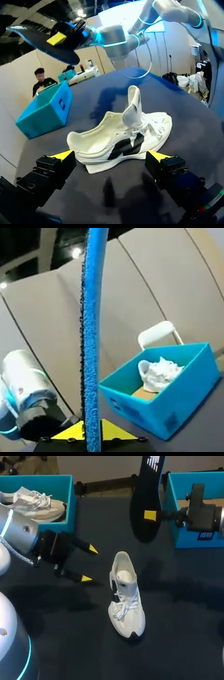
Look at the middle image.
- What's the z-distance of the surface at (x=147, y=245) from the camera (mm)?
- 1926 millimetres
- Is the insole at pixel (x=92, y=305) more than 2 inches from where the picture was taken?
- yes
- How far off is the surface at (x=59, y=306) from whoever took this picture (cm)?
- 184.1 centimetres
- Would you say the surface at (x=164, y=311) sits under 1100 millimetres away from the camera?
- no
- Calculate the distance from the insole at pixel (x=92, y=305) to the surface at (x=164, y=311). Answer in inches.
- 83.4 inches
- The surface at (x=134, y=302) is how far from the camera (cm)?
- 205.4 centimetres
